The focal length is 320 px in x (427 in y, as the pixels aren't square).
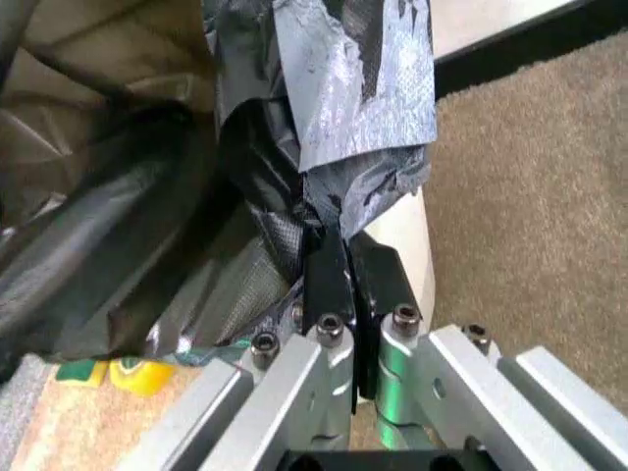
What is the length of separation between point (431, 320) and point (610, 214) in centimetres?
19.7

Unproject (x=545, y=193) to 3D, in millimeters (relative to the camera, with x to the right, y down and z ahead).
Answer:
(269, -39, 365)

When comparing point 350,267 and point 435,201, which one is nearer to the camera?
point 350,267

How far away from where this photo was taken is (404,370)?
8.7 cm

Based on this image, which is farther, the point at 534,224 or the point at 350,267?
the point at 534,224

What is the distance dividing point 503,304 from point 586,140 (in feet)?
0.595

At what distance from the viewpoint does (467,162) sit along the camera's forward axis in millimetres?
427

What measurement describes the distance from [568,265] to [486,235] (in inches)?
3.15

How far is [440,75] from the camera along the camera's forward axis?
468 mm

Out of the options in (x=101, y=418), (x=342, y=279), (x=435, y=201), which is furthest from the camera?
(x=101, y=418)

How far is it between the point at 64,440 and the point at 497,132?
2.612 feet

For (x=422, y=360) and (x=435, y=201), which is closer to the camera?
(x=422, y=360)

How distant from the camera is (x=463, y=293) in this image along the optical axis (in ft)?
1.185

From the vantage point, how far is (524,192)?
37.6cm

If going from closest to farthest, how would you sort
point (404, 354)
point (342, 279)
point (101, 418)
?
point (404, 354) < point (342, 279) < point (101, 418)

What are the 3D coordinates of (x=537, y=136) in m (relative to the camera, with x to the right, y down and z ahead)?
(0.282, -0.096, 0.397)

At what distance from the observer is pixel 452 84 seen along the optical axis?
474 mm

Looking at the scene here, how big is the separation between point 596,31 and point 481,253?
0.879ft

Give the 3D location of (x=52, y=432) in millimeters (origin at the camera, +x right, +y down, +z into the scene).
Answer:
(-481, 269, 588)

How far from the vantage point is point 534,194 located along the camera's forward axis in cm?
37.1

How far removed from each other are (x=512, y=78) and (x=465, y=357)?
0.489m

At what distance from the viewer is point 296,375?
0.070m

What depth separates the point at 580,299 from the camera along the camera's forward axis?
310 millimetres
